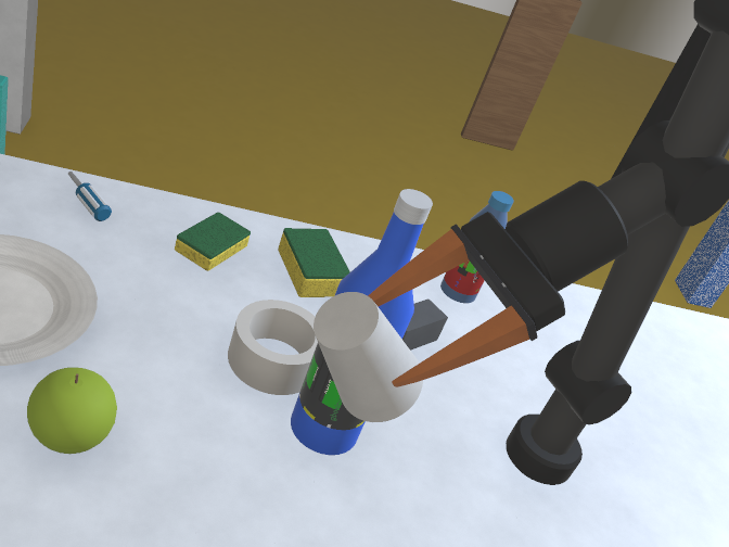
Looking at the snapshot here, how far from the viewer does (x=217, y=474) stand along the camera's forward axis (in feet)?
2.608

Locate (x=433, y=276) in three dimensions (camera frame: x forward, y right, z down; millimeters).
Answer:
(702, 58, 2)

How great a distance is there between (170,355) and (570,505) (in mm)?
468

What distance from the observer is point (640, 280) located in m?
0.754

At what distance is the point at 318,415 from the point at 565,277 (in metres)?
0.304

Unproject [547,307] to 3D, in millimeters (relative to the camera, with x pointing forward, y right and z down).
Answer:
(633, 139, 26)

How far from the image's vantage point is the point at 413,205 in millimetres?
706

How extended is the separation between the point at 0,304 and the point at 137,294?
0.154 meters

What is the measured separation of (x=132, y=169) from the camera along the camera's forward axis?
8.648 ft

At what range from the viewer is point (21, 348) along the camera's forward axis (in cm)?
82.8

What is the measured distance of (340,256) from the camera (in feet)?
3.554

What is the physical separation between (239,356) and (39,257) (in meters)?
0.270

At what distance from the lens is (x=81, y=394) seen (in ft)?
2.387

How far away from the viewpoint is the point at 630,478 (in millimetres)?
974

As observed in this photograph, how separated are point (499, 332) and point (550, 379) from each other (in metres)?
0.280

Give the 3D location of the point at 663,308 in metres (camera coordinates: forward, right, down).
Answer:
(1.302, 0.464, 0.055)

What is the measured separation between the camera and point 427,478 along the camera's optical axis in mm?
876
